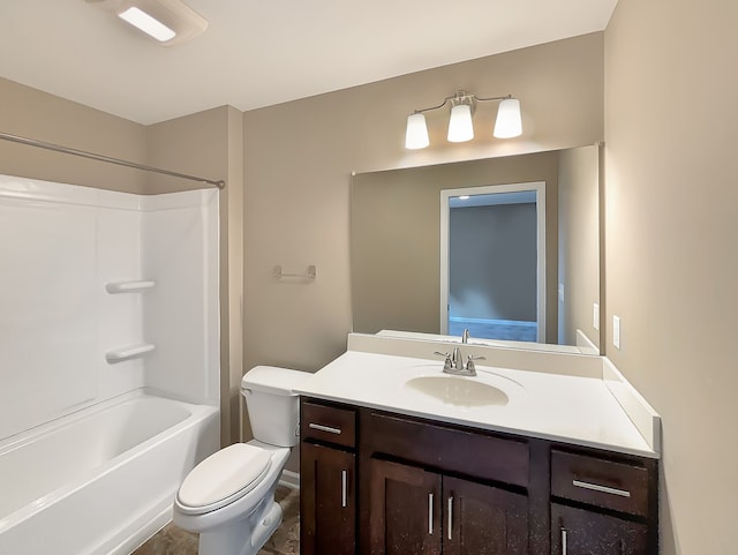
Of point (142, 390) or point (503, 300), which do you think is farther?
point (142, 390)

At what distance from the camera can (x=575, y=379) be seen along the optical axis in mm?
1503

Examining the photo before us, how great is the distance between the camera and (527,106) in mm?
1584

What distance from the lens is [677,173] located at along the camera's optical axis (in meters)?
0.86

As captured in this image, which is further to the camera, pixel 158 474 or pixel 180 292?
pixel 180 292

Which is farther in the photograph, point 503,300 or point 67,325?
point 67,325

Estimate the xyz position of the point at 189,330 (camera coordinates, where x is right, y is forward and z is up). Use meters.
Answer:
(-1.18, 2.27, -0.35)

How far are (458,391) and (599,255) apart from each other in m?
0.85

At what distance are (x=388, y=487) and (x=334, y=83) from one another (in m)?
1.99

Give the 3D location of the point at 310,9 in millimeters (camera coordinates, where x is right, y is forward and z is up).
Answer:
(-231, 1362, 1063)

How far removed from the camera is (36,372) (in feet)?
6.22

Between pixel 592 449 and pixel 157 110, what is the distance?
2.88 metres

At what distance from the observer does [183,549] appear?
172 cm

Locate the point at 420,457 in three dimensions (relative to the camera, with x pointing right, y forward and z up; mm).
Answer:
(187, 1249, -655)

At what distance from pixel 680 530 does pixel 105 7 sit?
243cm

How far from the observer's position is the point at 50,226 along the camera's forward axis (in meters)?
1.93

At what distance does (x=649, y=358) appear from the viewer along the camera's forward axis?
3.42ft

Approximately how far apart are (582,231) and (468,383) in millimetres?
842

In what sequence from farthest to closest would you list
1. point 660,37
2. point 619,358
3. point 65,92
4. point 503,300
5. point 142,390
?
point 142,390 → point 65,92 → point 503,300 → point 619,358 → point 660,37

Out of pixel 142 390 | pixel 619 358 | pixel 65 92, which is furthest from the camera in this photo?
pixel 142 390

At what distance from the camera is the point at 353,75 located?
1831mm

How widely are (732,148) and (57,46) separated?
8.06ft

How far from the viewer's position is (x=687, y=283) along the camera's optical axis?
32.4 inches
